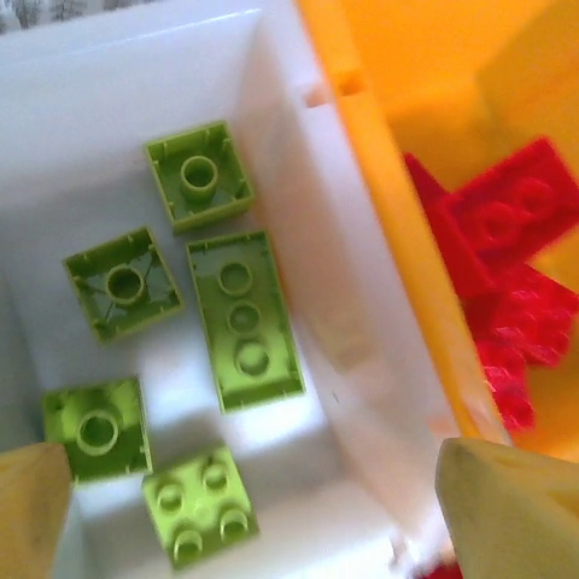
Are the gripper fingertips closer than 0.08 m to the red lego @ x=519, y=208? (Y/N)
N
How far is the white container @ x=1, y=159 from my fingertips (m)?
0.118 m
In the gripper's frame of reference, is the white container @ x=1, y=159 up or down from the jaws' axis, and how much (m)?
up: 0.045 m
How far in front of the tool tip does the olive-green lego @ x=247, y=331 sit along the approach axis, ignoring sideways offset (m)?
0.082 m
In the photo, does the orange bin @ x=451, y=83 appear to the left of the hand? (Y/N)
N
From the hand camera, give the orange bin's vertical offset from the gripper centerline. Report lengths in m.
up: 0.064 m
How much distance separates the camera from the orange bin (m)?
0.205 m
